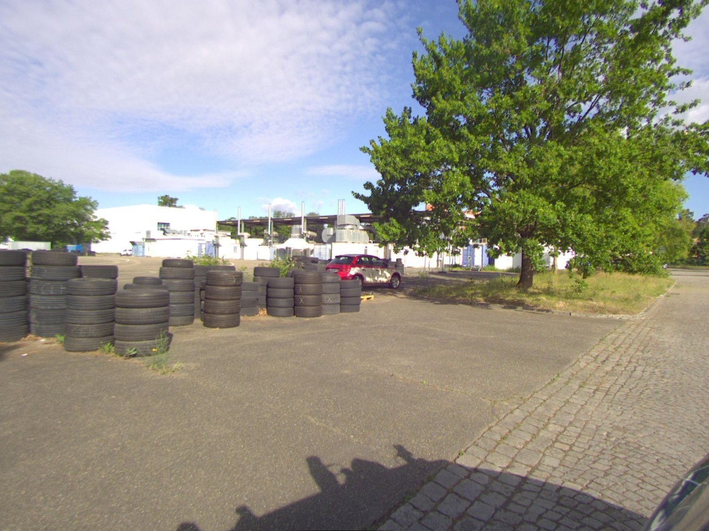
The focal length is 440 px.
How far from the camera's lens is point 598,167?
425 inches

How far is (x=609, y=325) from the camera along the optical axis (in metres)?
10.2

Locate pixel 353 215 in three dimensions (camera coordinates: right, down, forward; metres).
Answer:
(-0.14, -6.72, 61.18)

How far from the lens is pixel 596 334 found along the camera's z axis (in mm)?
8891

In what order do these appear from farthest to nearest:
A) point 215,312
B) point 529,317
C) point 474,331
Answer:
point 529,317 > point 474,331 > point 215,312

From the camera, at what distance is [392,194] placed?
16.2m

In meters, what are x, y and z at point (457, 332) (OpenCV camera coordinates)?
(1.94, 1.22, 8.42)

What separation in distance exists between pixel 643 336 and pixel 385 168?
293 inches

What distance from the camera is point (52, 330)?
6670mm

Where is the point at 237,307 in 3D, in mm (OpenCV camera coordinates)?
(-2677, 931, 9991)

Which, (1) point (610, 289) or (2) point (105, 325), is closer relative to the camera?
(2) point (105, 325)

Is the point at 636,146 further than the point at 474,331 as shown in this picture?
Yes

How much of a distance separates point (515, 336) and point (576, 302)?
6.09m

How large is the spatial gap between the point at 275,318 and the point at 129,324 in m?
4.08

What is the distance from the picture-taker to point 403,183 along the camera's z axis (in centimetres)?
1611

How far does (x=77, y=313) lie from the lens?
576 cm

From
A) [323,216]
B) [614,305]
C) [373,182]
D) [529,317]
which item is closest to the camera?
[529,317]

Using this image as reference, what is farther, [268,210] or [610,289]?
[268,210]

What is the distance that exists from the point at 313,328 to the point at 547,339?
429cm

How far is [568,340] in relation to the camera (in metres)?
8.05

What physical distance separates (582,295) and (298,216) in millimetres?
58221

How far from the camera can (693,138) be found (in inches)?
477

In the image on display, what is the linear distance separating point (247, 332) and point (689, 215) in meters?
36.5
